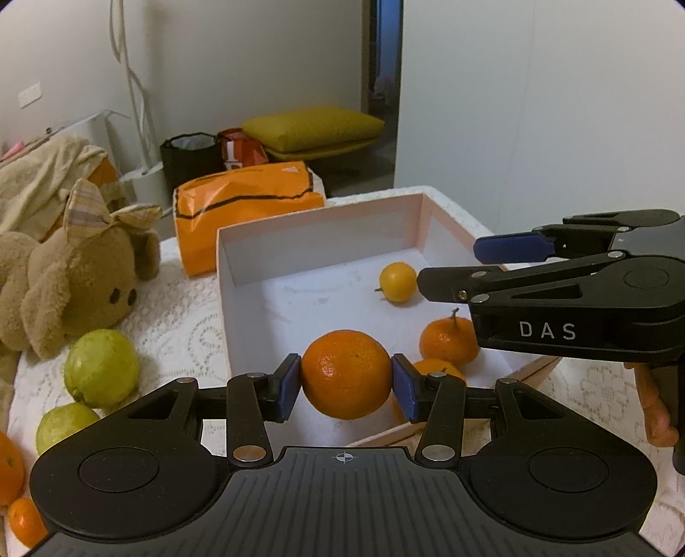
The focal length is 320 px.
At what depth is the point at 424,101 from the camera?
0.713 m

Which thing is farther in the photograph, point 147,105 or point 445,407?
point 147,105

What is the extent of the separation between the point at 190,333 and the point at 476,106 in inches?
26.29

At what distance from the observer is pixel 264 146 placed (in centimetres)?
135.4

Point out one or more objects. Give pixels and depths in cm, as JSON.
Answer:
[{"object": "large round orange", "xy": [346, 374], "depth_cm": 12.4}, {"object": "brown plush bear", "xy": [72, 282], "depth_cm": 18.9}]

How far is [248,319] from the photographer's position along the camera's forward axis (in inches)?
10.25

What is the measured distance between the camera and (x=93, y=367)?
0.541 ft

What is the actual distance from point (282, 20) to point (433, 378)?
6.088 feet

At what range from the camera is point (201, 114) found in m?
1.427

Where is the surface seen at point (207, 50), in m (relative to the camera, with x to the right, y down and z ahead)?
(-0.694, -1.187, 1.207)

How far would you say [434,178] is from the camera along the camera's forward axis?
796 millimetres

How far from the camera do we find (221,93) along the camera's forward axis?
1.401m

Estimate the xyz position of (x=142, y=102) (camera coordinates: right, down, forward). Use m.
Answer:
(-1.014, -0.910, 1.193)

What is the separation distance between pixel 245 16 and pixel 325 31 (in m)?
0.451

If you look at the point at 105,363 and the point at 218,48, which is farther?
the point at 218,48

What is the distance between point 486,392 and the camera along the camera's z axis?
0.089 metres

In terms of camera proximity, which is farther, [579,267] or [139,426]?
[579,267]

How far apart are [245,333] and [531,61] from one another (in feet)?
2.000
